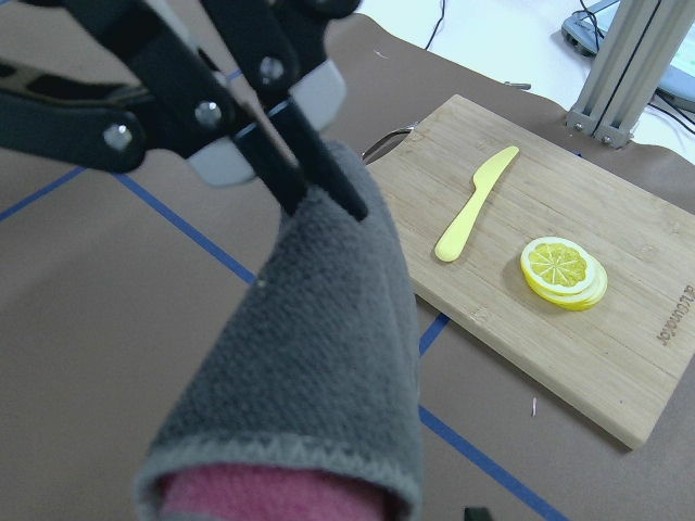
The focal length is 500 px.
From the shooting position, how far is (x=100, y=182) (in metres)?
0.52

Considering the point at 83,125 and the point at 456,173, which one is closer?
the point at 83,125

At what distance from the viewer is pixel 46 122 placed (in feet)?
0.38

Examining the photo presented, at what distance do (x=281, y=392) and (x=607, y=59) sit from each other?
52.6cm

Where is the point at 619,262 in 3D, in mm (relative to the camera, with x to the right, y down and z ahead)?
(239, 3, 442)

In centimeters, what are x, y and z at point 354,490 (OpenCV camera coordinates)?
(0.1, 4.6, 10.0)

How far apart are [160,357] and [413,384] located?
325 millimetres

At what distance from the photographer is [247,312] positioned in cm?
12.0

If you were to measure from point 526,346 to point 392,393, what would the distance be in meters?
0.31

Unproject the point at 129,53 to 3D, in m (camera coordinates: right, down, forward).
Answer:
(-0.048, -0.045, 0.109)

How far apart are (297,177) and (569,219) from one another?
0.40 meters

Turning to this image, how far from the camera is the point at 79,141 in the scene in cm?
12.0

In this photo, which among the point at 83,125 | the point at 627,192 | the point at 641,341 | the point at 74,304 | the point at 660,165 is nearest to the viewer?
the point at 83,125

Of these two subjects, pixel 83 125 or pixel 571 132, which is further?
pixel 571 132

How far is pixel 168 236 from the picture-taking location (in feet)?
1.57

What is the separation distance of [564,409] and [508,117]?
0.34 m

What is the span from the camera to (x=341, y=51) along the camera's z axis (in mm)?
659

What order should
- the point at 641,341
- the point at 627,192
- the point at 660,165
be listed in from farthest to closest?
the point at 660,165, the point at 627,192, the point at 641,341

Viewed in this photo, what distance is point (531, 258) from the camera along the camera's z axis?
0.42 m

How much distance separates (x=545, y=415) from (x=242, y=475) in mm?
338

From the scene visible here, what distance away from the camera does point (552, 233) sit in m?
0.46

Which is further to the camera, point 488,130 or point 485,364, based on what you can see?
point 488,130

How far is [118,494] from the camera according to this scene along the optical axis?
347mm
